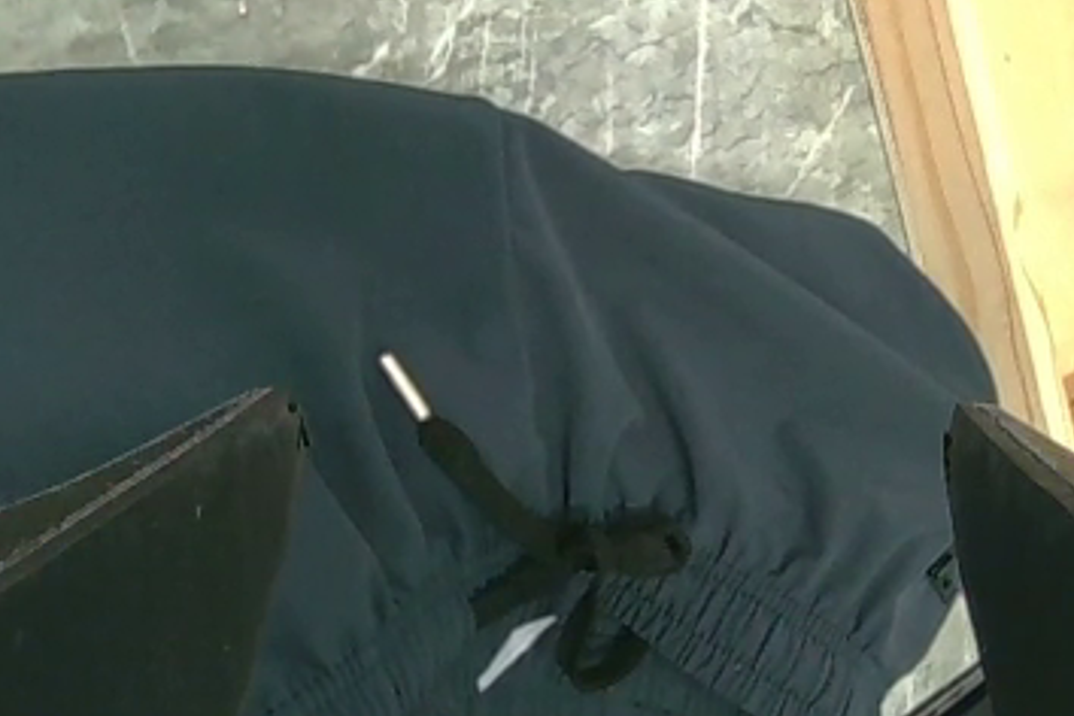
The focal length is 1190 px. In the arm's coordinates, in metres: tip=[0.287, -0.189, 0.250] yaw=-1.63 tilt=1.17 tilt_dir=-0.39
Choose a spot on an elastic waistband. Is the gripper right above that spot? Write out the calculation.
Elastic waistband: at (750, 641)
Going straight down, the gripper lands at: (148, 462)
Offset right in the image ~ 0.169 m
Offset up in the image ~ -0.053 m
Image right, in the arm's axes = (cos(yaw), sin(yaw)) = (cos(-1.63), sin(-1.63)) = (-0.059, -0.998)
Image up, in the arm's axes = (-sin(yaw), cos(yaw)) = (0.998, -0.059)
Move = offset right * image right + offset up * image up = 0.169 * (-0.059, -0.998) + (-0.053) * (0.998, -0.059) = (-0.063, -0.166) m
Target = tip + move = (0.287, -0.189) + (-0.063, -0.166) = (0.224, -0.355) m
Distance to move = sqrt((-0.063)**2 + (-0.166)**2) = 0.178 m
Lined up (within 0.02 m)? 0.178 >= 0.02, so no
